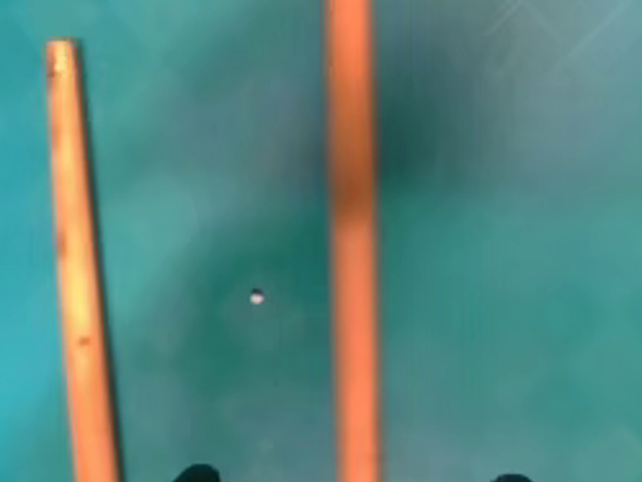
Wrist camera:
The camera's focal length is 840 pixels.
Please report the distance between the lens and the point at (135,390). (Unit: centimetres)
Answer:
15.4 cm.
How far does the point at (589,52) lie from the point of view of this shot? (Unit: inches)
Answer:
The depth is 5.4 in.
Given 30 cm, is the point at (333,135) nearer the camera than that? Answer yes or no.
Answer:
yes
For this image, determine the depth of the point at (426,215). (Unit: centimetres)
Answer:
Around 14.4 cm.
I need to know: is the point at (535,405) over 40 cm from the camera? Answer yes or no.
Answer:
no
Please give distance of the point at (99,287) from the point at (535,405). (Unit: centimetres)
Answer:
approx 8.0 cm
